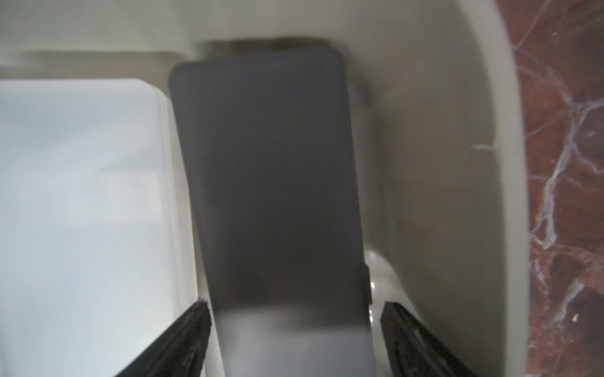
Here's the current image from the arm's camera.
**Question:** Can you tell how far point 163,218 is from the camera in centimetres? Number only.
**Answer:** 11.0

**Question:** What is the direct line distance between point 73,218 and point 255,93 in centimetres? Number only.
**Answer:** 11.0

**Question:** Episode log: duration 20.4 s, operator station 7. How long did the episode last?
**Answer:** The episode lasted 20.4 seconds.

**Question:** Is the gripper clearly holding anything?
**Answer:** No, nothing is clearly held.

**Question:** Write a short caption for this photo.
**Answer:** A dark rectangular case and a whitish one lie side by side in a pale container on a reddish marbled surface.

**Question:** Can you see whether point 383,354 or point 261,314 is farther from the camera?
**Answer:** point 383,354

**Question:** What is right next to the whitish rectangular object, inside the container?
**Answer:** A dark rectangular case is right next to it.

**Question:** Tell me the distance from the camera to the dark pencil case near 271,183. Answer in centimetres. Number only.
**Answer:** 8.5

